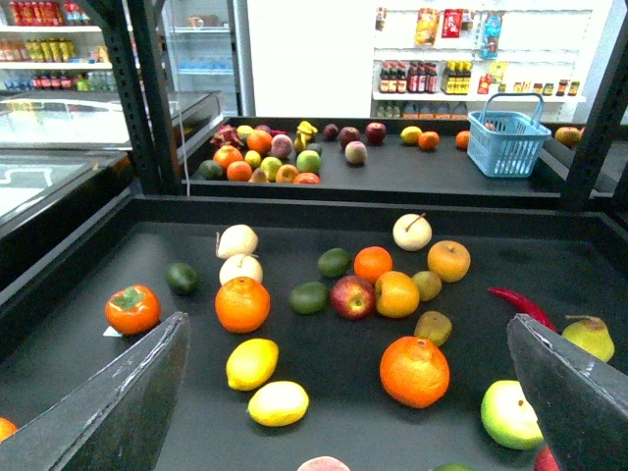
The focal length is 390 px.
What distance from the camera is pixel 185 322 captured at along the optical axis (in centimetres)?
10.0

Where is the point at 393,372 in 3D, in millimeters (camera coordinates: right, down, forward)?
(116, 193, 568)

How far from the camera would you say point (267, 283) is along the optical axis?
819 millimetres

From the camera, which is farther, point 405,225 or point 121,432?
point 405,225

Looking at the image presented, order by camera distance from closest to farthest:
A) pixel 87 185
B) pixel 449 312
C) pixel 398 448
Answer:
pixel 398 448 → pixel 449 312 → pixel 87 185

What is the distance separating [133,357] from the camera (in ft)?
0.26

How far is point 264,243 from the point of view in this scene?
3.100ft

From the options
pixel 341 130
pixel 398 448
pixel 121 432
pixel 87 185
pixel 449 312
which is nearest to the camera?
pixel 121 432

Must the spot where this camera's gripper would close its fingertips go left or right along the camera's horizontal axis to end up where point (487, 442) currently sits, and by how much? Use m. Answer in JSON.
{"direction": "right", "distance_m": 0.224}

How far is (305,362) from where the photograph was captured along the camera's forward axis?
63.9 cm

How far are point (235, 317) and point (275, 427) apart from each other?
205 millimetres

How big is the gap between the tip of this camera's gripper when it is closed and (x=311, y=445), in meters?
0.49

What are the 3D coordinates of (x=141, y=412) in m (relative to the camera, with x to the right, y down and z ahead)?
(-0.035, 0.035, 0.078)

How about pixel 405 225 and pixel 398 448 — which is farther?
pixel 405 225

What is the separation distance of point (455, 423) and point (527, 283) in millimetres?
413

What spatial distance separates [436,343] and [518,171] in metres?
0.92

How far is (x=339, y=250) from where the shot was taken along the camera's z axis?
85.3 centimetres

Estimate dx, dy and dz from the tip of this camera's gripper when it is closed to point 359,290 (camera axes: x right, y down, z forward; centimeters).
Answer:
(7.6, 7.2, 62.6)

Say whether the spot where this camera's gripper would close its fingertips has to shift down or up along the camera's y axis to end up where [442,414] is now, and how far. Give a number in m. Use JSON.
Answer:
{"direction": "down", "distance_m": 0.225}

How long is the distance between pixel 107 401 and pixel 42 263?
34.44 inches

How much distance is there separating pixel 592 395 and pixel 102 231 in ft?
3.28

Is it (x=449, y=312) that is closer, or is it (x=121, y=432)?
(x=121, y=432)

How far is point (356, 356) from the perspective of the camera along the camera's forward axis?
0.65 metres

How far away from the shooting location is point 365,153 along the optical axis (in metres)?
1.44

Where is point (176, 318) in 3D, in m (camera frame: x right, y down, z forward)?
(-0.034, 0.019, 0.095)

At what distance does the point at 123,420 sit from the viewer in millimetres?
72
